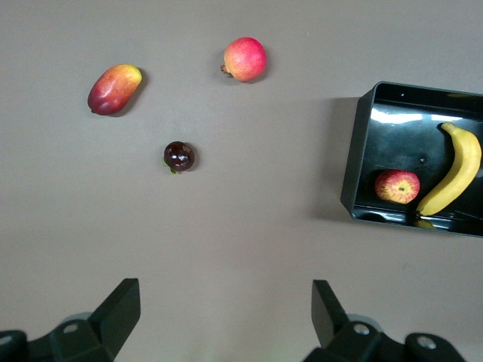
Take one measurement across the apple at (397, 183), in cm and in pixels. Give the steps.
Real size ~ 6.2 cm
Edges: (394, 201), (400, 169)
Size in the image = sqrt((400 - 394)**2 + (201 - 169)**2) = 33 px
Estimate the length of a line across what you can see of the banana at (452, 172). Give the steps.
Real size ~ 16.0 cm
Edges: (441, 209), (465, 130)
Size in the image = sqrt((465 - 441)**2 + (209 - 130)**2) = 83 px
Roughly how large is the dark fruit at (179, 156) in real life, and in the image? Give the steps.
Real size ~ 6.0 cm
Edges: (168, 144), (189, 167)
Size in the image = sqrt((189 - 168)**2 + (167 - 144)**2) = 31 px
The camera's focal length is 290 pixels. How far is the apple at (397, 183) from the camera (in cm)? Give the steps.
Depth = focal length * real size / size in the image = 290 * 6.2 / 33 = 54.5 cm
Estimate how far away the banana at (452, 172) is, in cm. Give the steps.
Depth = focal length * real size / size in the image = 290 * 16.0 / 83 = 55.9 cm
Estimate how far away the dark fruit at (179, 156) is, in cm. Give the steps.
Depth = focal length * real size / size in the image = 290 * 6.0 / 31 = 56.1 cm
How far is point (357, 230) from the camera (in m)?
0.629
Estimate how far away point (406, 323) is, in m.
0.654
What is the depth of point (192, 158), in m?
0.583
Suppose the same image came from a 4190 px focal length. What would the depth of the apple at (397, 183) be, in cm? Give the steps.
Depth = focal length * real size / size in the image = 4190 * 6.2 / 33 = 787.2 cm
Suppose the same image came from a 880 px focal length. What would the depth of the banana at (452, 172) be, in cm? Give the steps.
Depth = focal length * real size / size in the image = 880 * 16.0 / 83 = 169.6 cm
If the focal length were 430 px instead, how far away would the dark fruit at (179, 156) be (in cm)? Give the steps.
Depth = focal length * real size / size in the image = 430 * 6.0 / 31 = 83.2 cm
